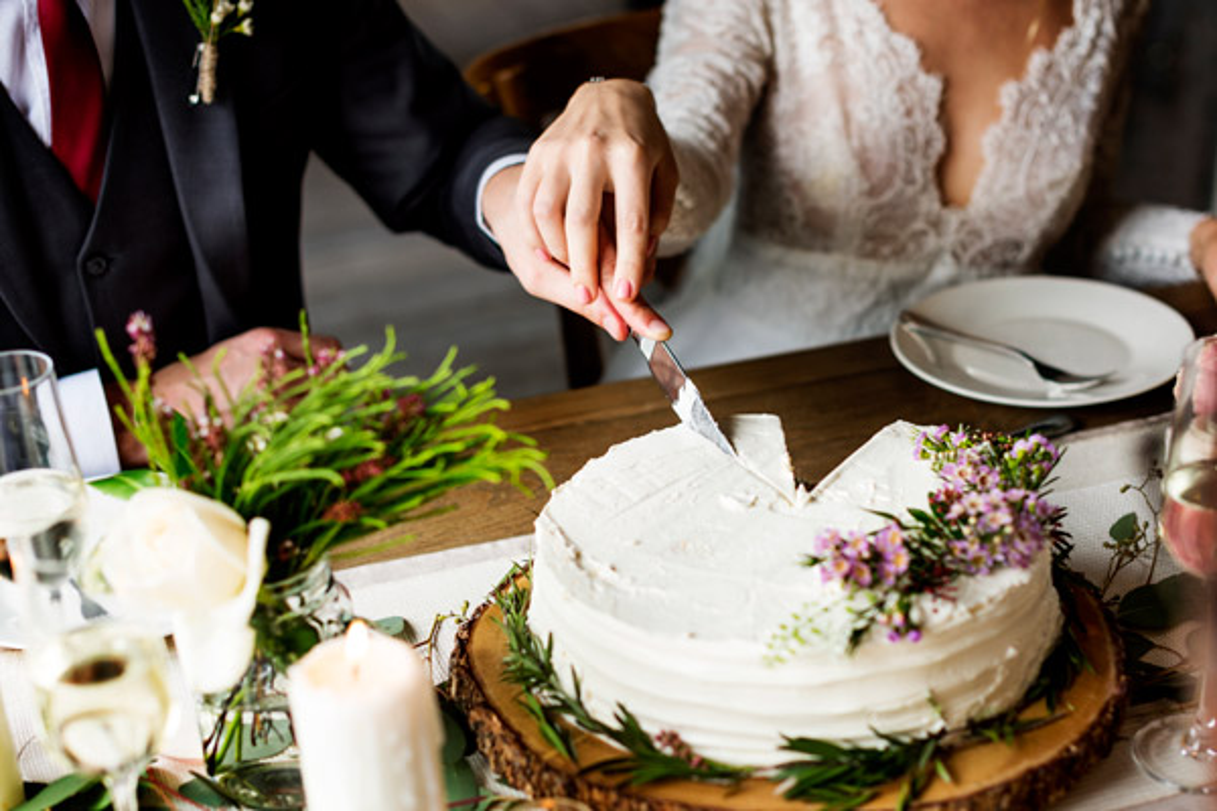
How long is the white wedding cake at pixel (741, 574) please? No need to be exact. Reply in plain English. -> Looks like 24 centimetres.
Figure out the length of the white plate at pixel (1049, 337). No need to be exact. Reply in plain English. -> I'd guess 21 centimetres.
